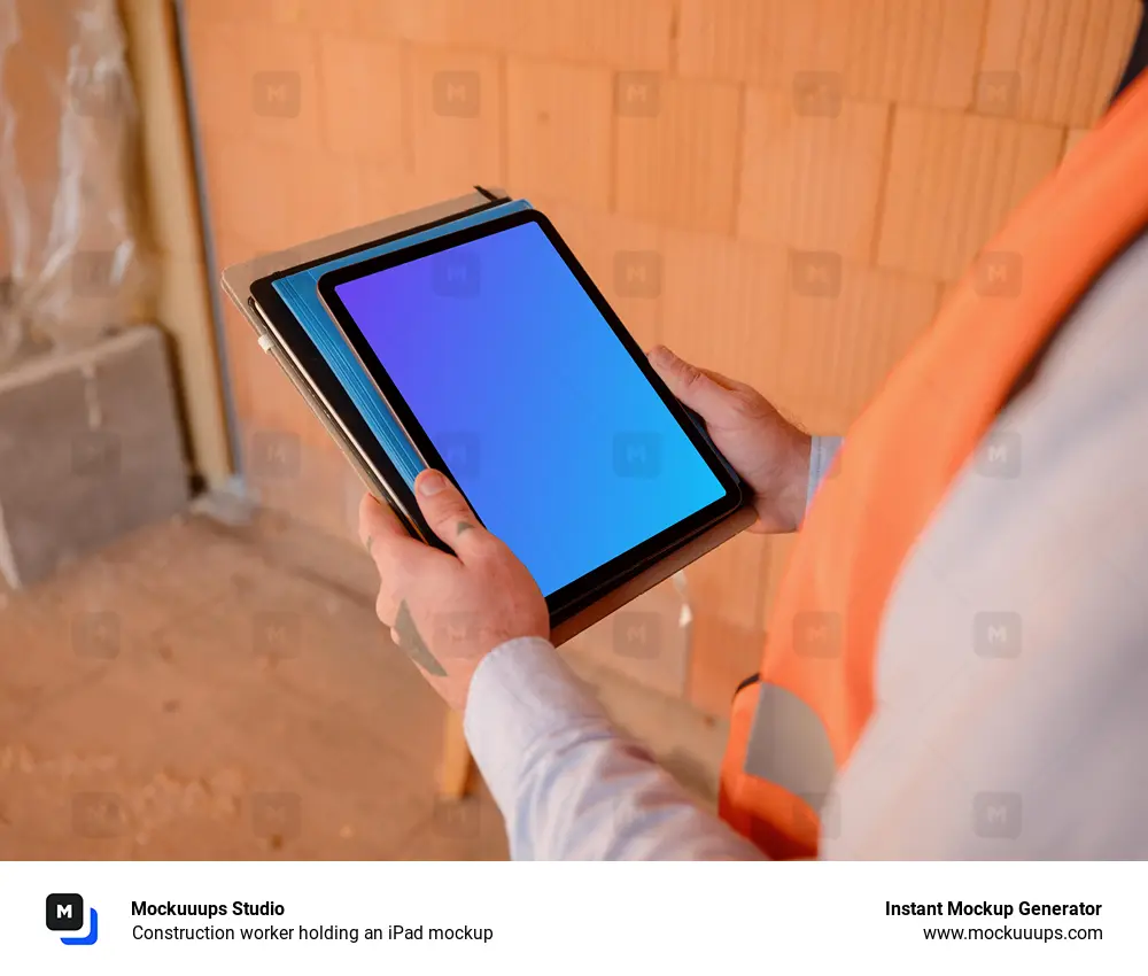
For this image, determine the depth of the tablet bezel at (435,461). Answer in inches. Roughly is fine. 35
Depth estimate for the surface at (564,405), please. Answer in inches. Roughly is fine. 38
What's the camera depth reading for the surface at (703,479) in inches? Roughly is fine. 40
Could you figure out which of the surface at (920,278) and the surface at (474,477) is farther away? surface at (920,278)
